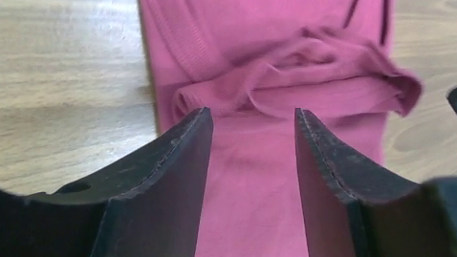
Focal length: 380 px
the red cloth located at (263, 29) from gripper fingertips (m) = 0.117
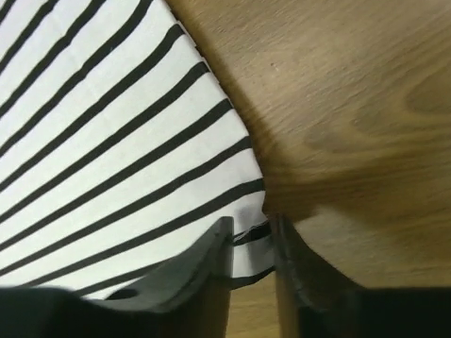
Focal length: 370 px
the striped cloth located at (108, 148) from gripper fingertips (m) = 0.105
